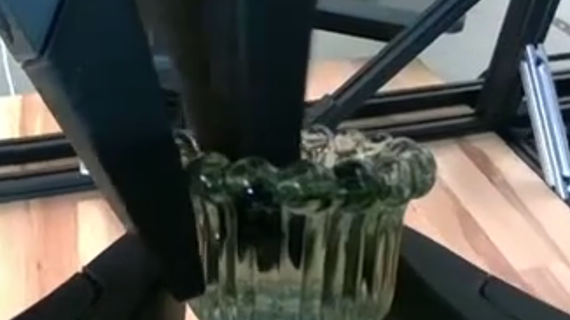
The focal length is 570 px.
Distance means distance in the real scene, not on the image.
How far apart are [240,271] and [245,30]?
3.1 cm

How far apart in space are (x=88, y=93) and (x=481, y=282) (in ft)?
0.179

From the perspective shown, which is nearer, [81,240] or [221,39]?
[221,39]

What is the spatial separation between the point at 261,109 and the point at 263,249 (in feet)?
0.058

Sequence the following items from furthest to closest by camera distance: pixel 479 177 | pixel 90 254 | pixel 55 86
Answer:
pixel 479 177, pixel 90 254, pixel 55 86

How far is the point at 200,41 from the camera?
6.5cm

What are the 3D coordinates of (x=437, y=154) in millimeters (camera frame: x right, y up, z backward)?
(155, 6, -607)

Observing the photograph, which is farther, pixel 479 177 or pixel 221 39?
pixel 479 177

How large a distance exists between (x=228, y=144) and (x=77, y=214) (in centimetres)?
46.3

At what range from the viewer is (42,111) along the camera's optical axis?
59.7cm

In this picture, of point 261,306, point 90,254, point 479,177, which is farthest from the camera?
point 479,177

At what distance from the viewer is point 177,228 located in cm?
6.8

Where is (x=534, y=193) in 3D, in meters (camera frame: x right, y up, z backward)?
(0.236, -0.031, -0.577)

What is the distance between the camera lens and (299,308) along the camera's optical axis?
0.076 m

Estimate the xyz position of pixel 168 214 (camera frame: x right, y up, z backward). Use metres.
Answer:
(-0.014, -0.006, -0.067)

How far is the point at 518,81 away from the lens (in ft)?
1.987

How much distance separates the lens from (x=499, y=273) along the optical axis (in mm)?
500

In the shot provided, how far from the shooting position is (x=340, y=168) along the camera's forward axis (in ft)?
0.251

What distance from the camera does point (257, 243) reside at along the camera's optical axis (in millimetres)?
72

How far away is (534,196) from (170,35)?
56.0 cm

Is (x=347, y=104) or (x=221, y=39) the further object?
(x=347, y=104)

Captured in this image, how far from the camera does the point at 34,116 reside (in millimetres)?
587

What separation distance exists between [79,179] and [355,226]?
18.85 inches
